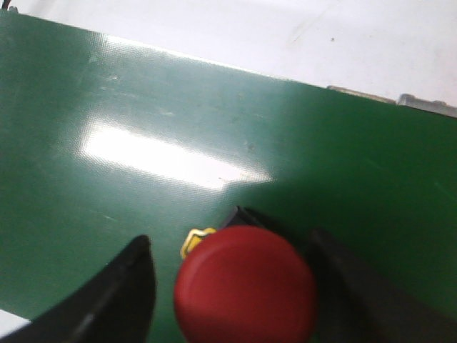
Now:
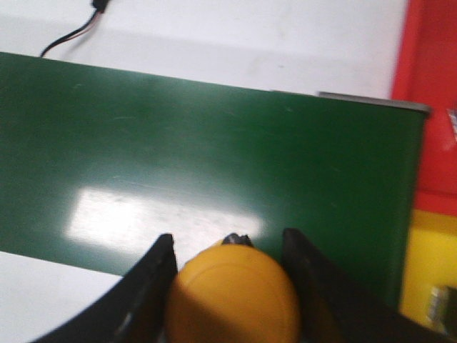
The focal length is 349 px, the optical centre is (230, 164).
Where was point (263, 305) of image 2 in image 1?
moved
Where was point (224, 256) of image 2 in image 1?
moved
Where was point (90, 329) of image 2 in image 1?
on the gripper
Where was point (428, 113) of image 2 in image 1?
out of view
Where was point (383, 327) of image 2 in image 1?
on the gripper
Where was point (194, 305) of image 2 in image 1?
moved
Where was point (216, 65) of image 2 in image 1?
[244, 30]
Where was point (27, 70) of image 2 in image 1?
out of view
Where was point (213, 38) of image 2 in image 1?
out of view
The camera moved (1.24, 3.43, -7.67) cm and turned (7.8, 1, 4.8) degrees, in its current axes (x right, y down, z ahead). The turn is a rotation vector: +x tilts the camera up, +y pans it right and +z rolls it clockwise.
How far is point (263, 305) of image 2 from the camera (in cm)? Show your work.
Match in image 1: it moved, so can't triangulate
Depth by eye ≈ 9.0 cm
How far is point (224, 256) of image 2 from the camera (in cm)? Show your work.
Match in image 1: it moved, so can't triangulate
Depth by eye ≈ 9.8 cm
